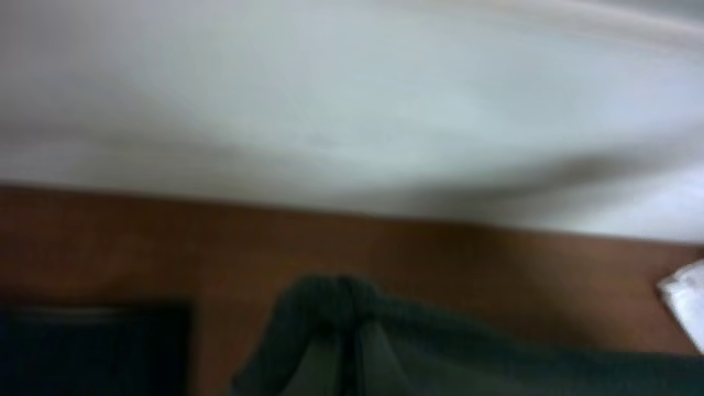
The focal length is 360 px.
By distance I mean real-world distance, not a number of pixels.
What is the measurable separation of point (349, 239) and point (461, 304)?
0.199 meters

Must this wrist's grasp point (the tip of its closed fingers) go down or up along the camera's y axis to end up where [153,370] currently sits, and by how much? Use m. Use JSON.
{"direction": "down", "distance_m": 0.161}

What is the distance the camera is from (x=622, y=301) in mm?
604

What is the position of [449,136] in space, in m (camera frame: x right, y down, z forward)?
(0.114, -0.075, 0.430)

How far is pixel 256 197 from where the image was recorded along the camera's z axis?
0.543 metres

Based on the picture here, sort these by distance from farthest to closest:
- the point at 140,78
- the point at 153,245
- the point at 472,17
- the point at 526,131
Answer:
the point at 153,245, the point at 526,131, the point at 140,78, the point at 472,17

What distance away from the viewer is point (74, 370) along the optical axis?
38.7cm

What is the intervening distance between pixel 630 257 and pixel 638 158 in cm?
28.2

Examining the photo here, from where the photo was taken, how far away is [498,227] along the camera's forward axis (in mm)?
633

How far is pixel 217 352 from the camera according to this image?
0.450 meters

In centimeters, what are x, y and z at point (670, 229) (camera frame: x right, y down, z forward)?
(58.1, 5.6, 65.0)

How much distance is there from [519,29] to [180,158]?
1.342 ft

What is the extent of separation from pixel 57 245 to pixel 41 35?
0.956 feet

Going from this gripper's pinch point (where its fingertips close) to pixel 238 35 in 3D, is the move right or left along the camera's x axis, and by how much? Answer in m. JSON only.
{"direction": "left", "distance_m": 0.102}

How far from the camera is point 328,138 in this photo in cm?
42.9

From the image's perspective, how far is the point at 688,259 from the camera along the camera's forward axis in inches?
26.84

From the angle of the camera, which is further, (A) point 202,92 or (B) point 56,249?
(B) point 56,249

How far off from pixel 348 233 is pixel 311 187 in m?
0.102

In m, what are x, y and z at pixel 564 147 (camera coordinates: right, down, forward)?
(0.266, -0.065, 0.448)

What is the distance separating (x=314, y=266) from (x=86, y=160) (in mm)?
333

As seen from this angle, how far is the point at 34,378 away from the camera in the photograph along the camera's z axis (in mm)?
376

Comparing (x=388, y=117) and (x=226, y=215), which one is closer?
(x=388, y=117)

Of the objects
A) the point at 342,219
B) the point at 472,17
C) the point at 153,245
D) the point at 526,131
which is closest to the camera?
the point at 472,17

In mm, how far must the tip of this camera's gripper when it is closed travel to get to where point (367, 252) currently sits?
469

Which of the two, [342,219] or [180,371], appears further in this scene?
[342,219]

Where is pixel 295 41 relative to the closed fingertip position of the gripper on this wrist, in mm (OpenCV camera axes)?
(-52, -176, 225)

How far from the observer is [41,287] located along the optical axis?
1.469 feet
